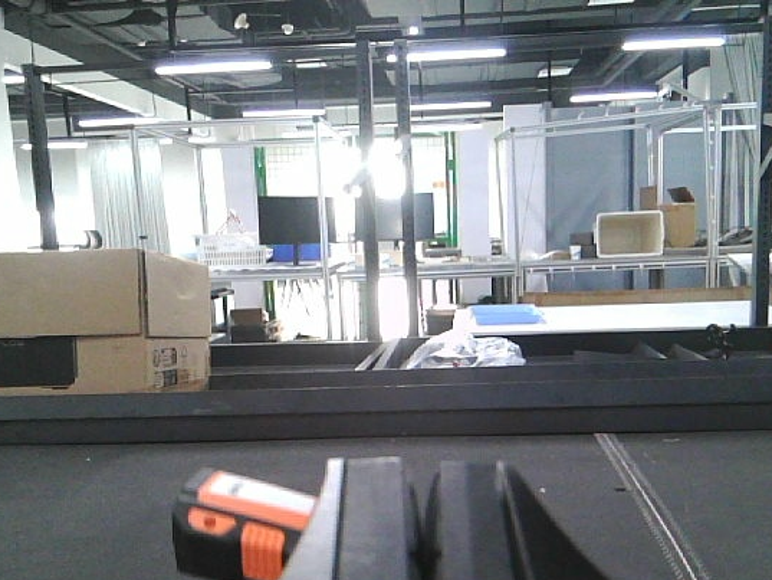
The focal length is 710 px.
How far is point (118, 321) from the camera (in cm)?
107.5
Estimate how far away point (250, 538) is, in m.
0.357
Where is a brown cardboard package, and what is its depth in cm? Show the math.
Location: (104, 320)
Edges: (81, 253), (85, 392)
Size in the image = sqrt((85 - 81)**2 + (392 - 253)**2) = 139 px
Physical size ~ 21.1 cm
Depth = focal length * physical size / size in the image = 710 * 21.1 / 139 = 107.8 cm
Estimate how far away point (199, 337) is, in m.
1.279
